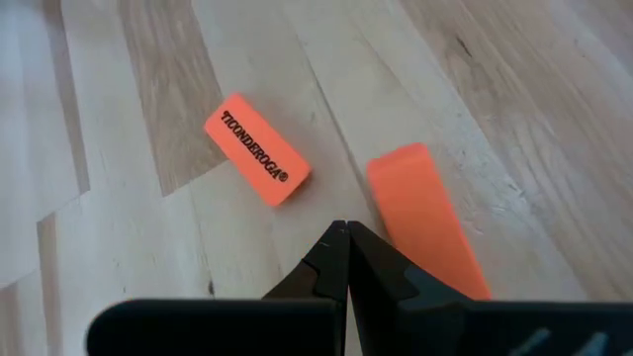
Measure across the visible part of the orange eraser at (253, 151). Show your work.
Actual size ~ 2.0 cm
Opposite edges: (237, 167), (274, 131)
Apparent size = sqrt((274 - 237)**2 + (167 - 131)**2) = 52 px
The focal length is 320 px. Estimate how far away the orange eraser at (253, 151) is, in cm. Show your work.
Depth = focal length * actual size / apparent size = 320 * 2.0 / 52 = 12.3 cm
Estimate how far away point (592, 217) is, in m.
0.09
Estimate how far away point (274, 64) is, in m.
0.14
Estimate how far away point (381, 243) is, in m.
0.09
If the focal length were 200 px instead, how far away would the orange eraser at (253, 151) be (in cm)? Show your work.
Depth = focal length * actual size / apparent size = 200 * 2.0 / 52 = 7.7 cm
